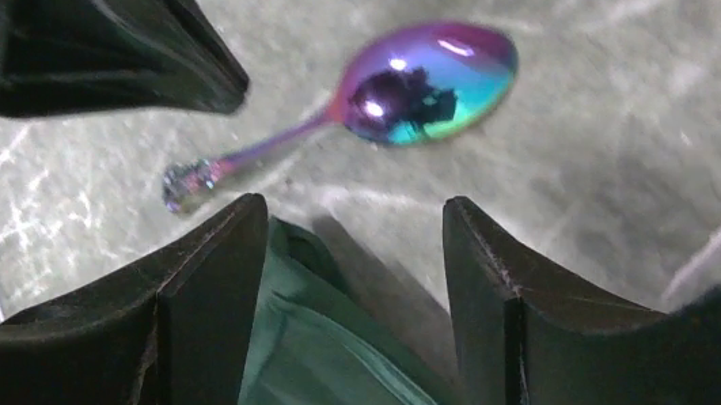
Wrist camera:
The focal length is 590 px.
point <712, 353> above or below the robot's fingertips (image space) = below
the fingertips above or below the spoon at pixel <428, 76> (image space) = below
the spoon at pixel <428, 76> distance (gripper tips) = 0.076 meters
